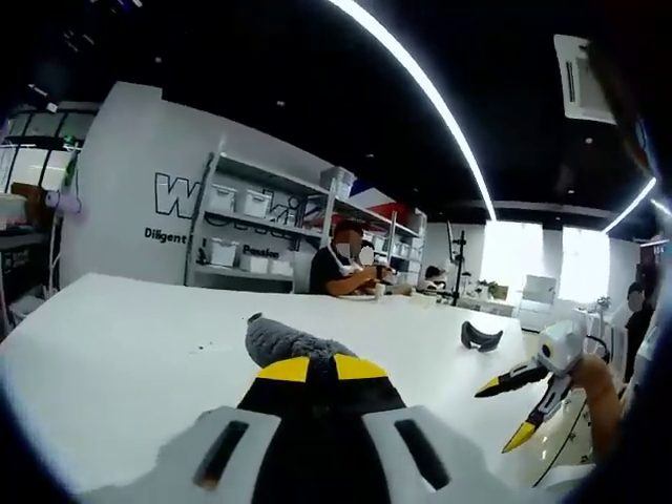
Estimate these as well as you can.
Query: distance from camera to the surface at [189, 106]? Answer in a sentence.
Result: Seen from the camera, the surface at [189, 106] lies at a depth of 192.1 cm.
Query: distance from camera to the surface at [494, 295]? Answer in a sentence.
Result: Seen from the camera, the surface at [494, 295] lies at a depth of 337.8 cm.
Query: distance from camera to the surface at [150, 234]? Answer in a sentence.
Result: Seen from the camera, the surface at [150, 234] lies at a depth of 182.0 cm.
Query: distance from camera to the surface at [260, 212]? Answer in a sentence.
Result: Seen from the camera, the surface at [260, 212] lies at a depth of 237.9 cm.
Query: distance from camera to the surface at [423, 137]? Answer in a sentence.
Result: Seen from the camera, the surface at [423, 137] lies at a depth of 290.0 cm.
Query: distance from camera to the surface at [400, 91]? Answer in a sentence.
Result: Seen from the camera, the surface at [400, 91] lies at a depth of 208.8 cm.
